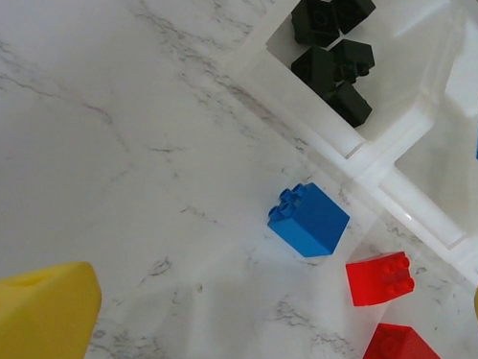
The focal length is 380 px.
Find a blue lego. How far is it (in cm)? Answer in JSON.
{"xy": [307, 219], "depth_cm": 24.1}
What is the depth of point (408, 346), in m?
0.259
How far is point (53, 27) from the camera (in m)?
0.218
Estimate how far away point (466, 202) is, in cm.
32.4
